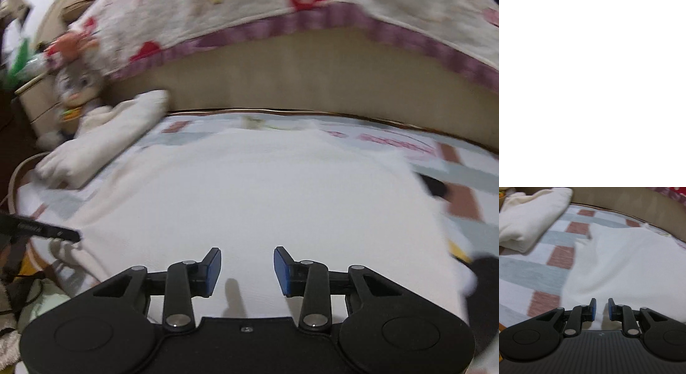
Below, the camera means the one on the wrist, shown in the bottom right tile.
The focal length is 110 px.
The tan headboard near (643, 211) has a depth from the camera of 40.6 cm.
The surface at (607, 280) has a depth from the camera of 22.2 cm.
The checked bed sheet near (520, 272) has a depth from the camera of 21.4 cm.
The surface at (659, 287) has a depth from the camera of 22.1 cm.
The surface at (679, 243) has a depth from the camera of 40.4 cm.
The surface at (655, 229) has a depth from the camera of 41.9 cm.
